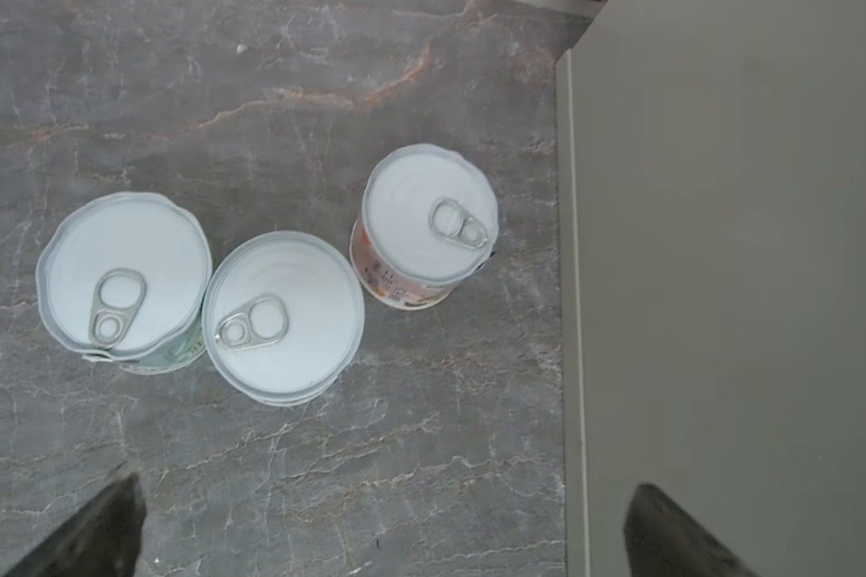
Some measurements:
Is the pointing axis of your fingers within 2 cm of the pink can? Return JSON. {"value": false}
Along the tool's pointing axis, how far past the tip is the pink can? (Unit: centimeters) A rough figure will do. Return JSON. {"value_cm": 17}
